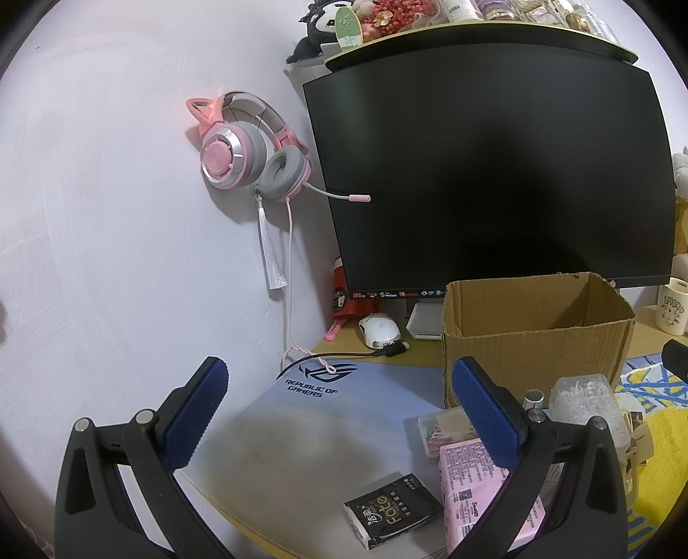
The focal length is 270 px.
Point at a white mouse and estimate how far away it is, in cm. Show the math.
Position in the image: (378, 329)
Opposite edges: (363, 336), (394, 322)
Span in the image = √((394 - 363)² + (336 - 322)²) = 34 px
Real span ≈ 6.1 cm
Distance from the camera = focal length · real span / span in the image = 270 · 6.1 / 34 = 48.4 cm
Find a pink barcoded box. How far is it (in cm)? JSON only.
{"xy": [471, 480], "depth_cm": 13.3}
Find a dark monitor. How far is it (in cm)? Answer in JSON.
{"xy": [495, 160], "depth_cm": 27.4}
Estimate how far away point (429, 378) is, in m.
0.333
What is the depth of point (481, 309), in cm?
35.0
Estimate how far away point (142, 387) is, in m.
0.236
